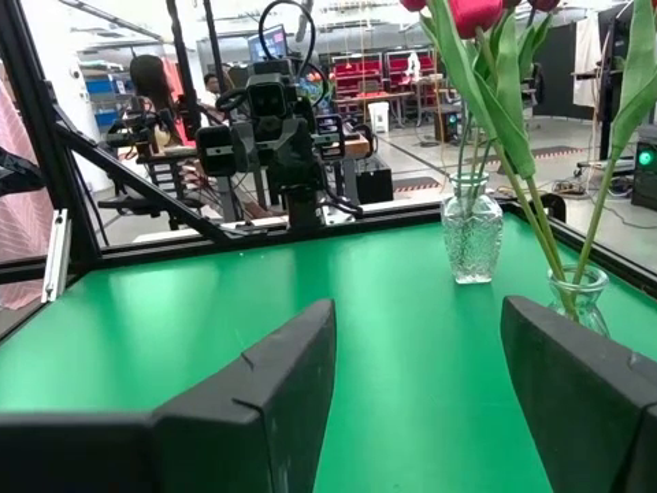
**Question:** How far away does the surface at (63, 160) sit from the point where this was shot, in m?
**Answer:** ~0.749 meters

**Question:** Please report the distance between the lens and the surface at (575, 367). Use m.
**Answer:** ~0.072 meters

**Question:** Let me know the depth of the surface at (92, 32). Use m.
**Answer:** ~4.837 meters

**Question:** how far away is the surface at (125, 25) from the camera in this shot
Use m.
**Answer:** ~4.737 meters

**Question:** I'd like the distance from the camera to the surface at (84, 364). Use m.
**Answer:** ~0.500 meters

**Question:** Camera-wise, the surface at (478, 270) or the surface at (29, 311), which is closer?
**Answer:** the surface at (478, 270)

